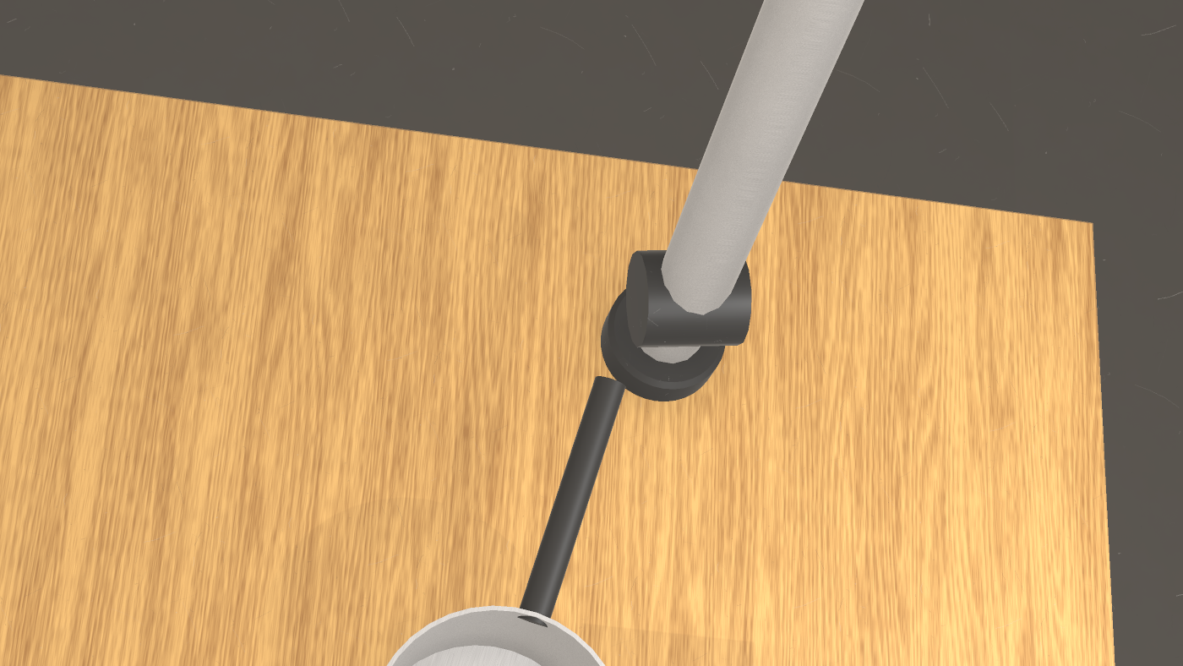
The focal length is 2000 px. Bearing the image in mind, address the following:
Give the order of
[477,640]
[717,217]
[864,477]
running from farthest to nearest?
[864,477] > [477,640] > [717,217]

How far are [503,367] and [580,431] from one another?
0.483 feet

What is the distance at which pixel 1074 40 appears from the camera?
2.561 meters

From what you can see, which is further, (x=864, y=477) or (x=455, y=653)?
(x=864, y=477)

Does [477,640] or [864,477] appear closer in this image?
[477,640]

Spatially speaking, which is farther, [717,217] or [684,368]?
[684,368]

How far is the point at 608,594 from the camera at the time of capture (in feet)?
4.707

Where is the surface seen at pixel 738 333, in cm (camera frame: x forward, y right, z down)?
(141.1, 10.3, 0.0)

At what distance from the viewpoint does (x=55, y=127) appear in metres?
1.487

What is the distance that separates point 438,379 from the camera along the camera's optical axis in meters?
1.471

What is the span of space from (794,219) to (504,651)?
421 mm

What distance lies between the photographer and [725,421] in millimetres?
1502

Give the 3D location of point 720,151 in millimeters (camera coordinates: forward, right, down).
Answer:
(1249, 80, -113)

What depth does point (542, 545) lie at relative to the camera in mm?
1337

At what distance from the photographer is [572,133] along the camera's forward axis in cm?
237.2

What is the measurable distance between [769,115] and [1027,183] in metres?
1.344

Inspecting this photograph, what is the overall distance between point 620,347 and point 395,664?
299 millimetres

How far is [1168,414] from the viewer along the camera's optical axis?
238.5cm

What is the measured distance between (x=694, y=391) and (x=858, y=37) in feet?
3.658

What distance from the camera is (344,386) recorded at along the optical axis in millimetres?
1455

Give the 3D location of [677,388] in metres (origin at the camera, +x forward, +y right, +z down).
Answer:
(1.470, 0.063, 0.041)

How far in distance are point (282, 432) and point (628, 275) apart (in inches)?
10.71

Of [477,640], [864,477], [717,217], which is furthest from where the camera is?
[864,477]
